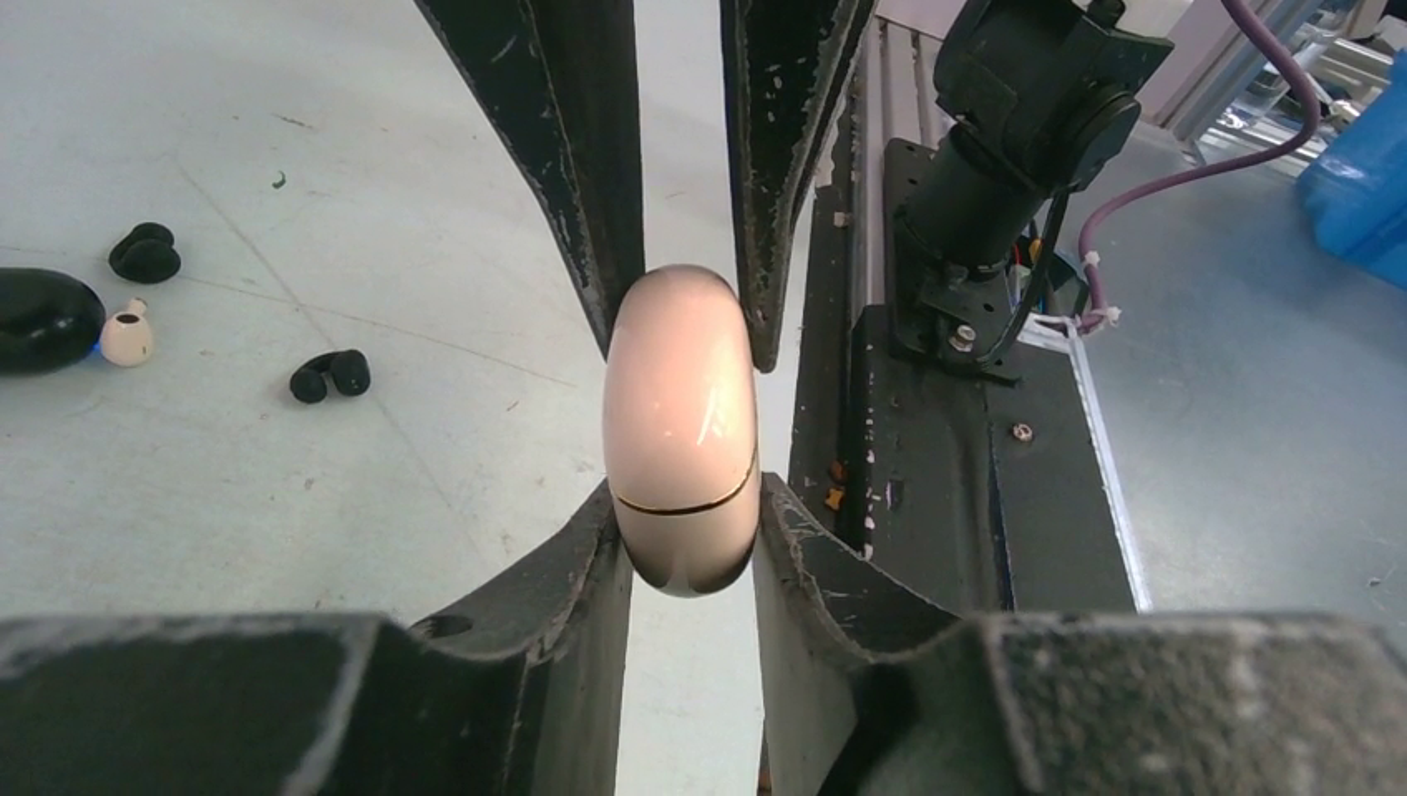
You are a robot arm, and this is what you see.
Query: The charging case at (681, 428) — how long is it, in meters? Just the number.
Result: 0.052
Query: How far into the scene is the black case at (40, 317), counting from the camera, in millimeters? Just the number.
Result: 230
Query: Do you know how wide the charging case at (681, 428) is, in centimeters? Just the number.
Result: 2.3
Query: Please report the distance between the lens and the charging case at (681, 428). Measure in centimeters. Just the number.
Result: 9.9
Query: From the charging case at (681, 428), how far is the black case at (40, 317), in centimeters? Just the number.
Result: 25.2
